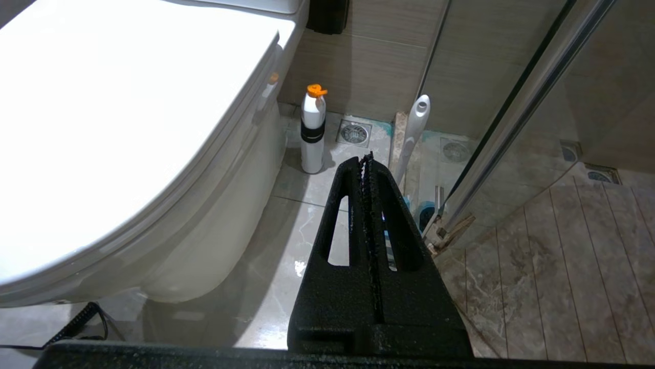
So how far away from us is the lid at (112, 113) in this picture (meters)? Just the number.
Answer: 0.409
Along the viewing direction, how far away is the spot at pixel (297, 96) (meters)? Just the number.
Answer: 1.062
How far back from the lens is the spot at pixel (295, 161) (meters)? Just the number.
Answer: 0.964
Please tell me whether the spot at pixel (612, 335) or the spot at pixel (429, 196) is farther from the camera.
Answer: spot at pixel (612, 335)
